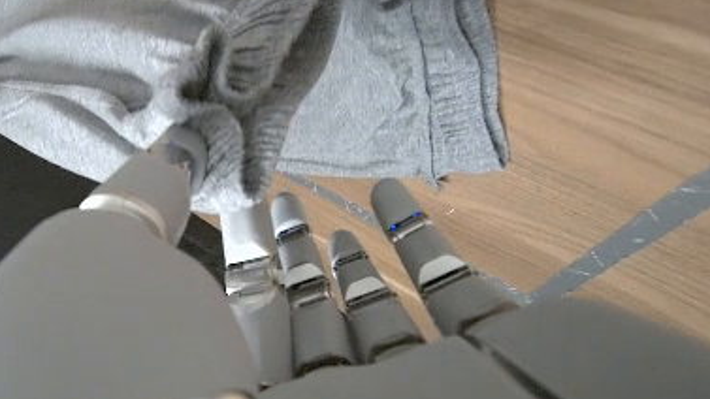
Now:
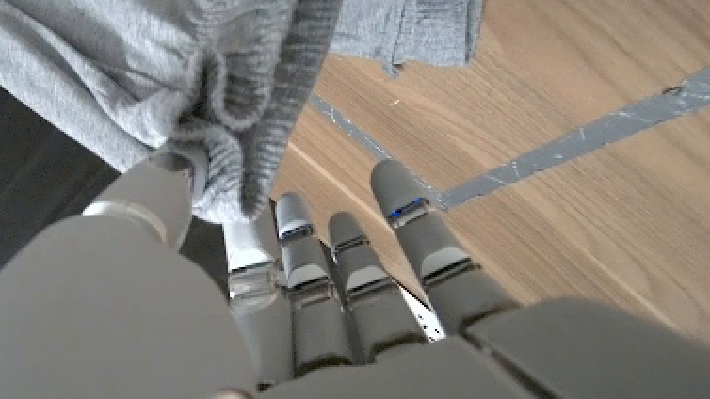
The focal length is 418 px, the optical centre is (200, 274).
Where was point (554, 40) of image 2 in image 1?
[581, 136]
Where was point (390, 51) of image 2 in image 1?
[429, 168]
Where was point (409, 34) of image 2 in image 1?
[441, 152]
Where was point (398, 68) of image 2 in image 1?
[442, 181]
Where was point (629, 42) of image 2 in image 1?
[656, 126]
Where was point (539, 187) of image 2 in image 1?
[631, 274]
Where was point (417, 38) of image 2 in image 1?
[449, 153]
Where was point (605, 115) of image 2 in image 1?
[667, 193]
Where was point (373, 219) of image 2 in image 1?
hidden
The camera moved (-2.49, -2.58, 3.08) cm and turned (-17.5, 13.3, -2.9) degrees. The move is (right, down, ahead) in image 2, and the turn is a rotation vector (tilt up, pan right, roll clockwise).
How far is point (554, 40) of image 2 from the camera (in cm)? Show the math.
Same point in image 1: (581, 136)
Lens distortion: small, but non-square pixels can throw off triangulation
Depth: about 24.0 cm
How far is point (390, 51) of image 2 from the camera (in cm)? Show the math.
Same point in image 1: (429, 168)
Lens distortion: small, but non-square pixels can throw off triangulation
Depth: about 28.4 cm
